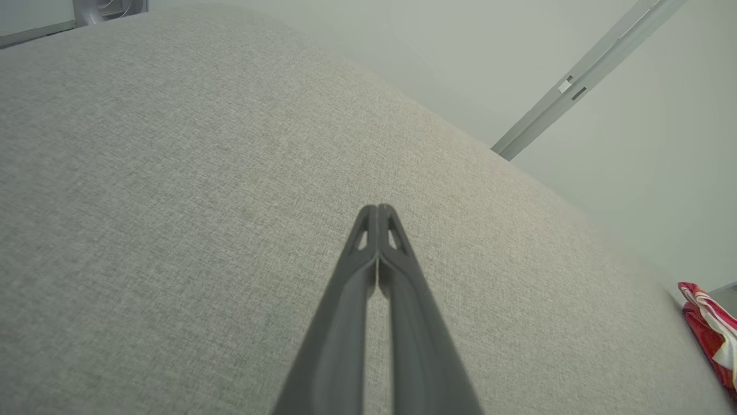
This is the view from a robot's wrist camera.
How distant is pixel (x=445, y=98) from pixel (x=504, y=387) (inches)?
25.8 in.

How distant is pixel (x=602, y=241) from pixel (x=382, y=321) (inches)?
17.1 in.

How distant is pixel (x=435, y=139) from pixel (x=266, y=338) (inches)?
11.4 in.

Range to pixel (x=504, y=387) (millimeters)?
183 mm.

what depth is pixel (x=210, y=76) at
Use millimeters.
236 mm.

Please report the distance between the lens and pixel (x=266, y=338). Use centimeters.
13.9 cm.

